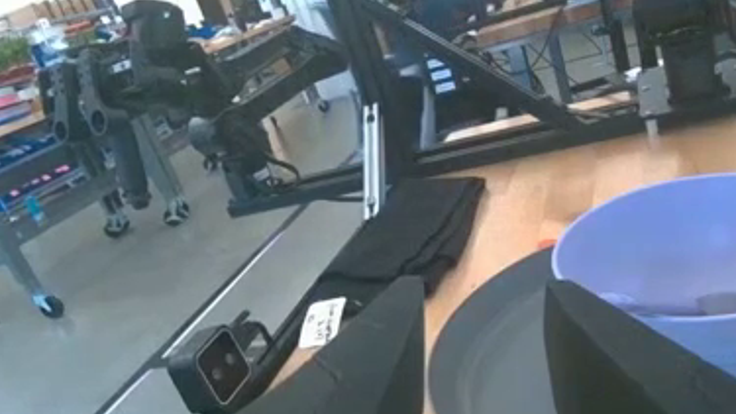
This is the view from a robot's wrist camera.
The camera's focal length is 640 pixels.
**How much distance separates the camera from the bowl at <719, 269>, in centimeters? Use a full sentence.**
The bowl at <719, 269> lies at roughly 36.4 cm from the camera.

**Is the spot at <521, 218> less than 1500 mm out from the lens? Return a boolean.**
true

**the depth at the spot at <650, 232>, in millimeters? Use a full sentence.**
In camera coordinates, the spot at <650, 232> has a depth of 375 mm.

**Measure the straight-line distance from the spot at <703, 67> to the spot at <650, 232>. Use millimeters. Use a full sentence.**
The spot at <703, 67> and the spot at <650, 232> are 374 mm apart.

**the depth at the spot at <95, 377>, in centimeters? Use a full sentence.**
The depth of the spot at <95, 377> is 261.9 cm.

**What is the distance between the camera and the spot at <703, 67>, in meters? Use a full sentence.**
The range from the camera to the spot at <703, 67> is 0.655 m.

